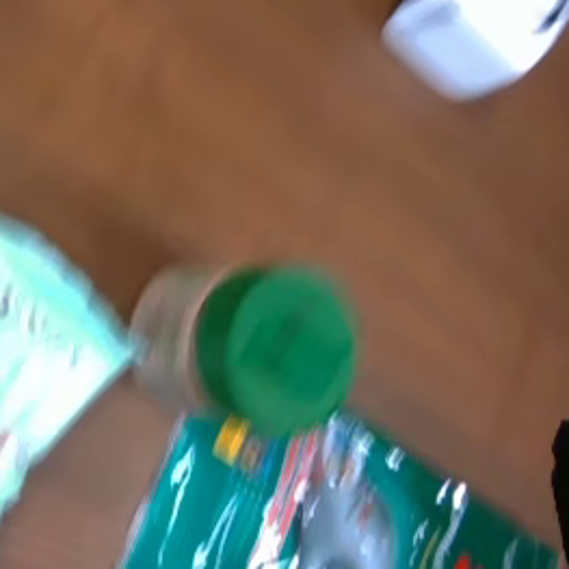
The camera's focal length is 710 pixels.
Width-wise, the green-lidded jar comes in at 2.2 in.
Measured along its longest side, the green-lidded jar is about 3.6 in.
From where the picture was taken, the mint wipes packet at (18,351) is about 10.5 in away.
